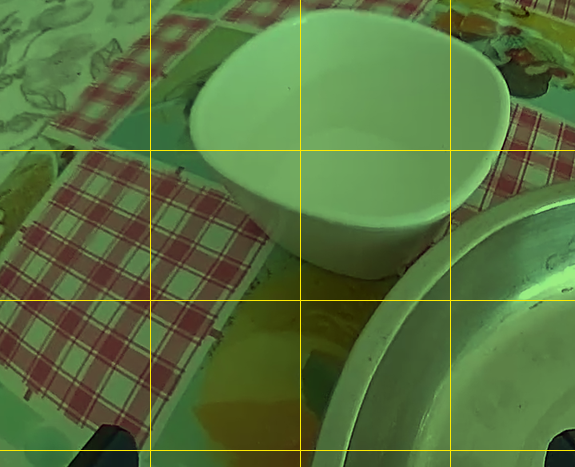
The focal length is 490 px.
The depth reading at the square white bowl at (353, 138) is 239 mm.
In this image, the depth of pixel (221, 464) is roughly 166 mm.
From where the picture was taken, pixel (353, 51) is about 210 mm away.
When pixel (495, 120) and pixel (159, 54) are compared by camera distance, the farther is pixel (159, 54).
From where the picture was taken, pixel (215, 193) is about 233 mm away.
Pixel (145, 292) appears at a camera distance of 208 mm.
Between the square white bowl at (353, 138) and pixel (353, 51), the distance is 46 mm.
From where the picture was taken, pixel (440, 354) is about 142 mm away.
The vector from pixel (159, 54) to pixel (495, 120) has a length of 223 mm.
